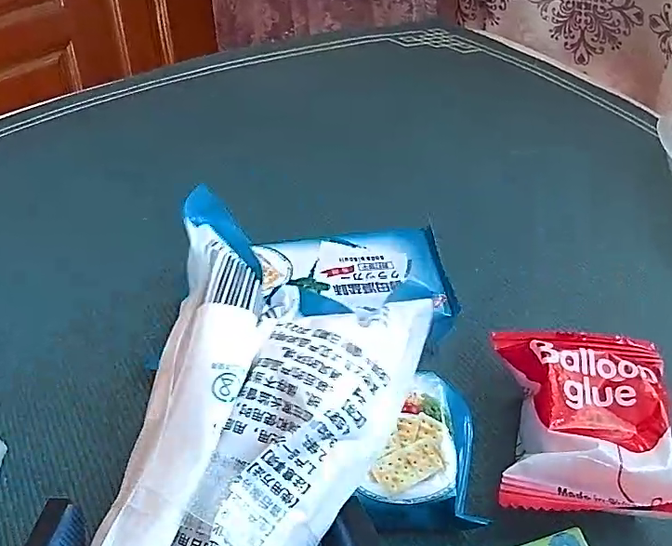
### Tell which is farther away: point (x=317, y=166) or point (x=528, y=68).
point (x=528, y=68)

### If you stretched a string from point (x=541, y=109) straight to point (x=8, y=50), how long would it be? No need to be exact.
30 inches

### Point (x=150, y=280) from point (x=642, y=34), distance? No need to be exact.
23 inches

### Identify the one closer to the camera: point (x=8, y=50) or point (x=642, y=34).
point (x=642, y=34)

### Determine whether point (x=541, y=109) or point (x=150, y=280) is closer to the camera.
point (x=150, y=280)

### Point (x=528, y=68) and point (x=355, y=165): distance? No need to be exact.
11 inches

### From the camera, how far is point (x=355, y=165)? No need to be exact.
12 inches

